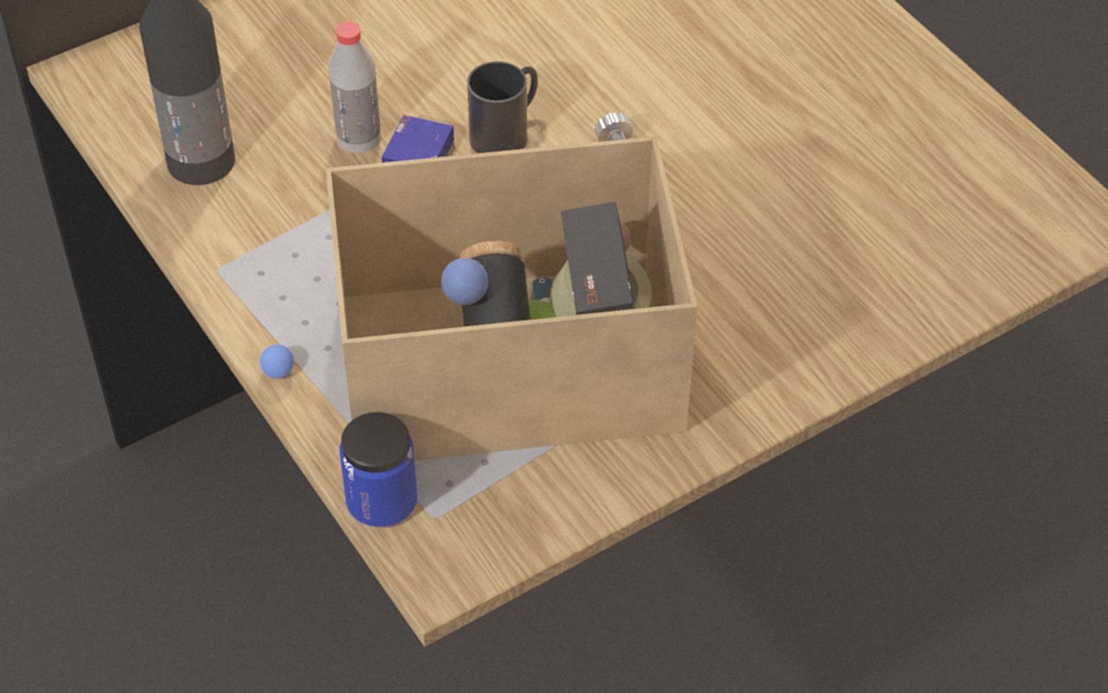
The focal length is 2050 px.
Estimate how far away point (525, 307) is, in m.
2.32
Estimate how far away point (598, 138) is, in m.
2.63
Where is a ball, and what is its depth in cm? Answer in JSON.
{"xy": [465, 281], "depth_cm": 226.3}
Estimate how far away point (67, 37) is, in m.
2.76
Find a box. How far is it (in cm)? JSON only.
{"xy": [418, 140], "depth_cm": 262.7}
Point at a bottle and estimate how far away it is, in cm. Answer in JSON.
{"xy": [354, 92], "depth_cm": 256.8}
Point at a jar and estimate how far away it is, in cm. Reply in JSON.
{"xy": [378, 469], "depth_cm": 219.3}
